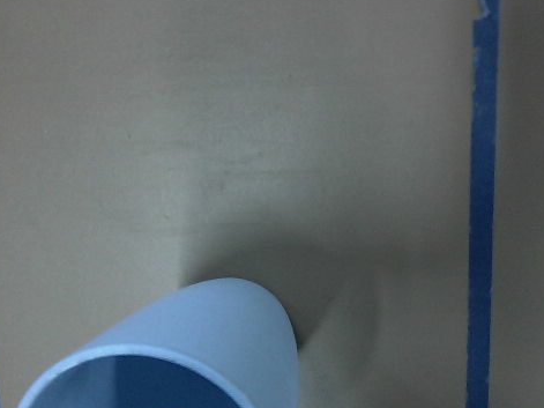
Input: Please tell me the depth of the point at column 198, row 197 as seen from the camera.
Output: About 9.1 in
Input: Please tell me the depth of the point at column 258, row 20 as seen from the camera.
Output: About 8.4 in
Input: Please tell me the depth of the point at column 475, row 346 as seen from the camera.
Output: About 8.7 in
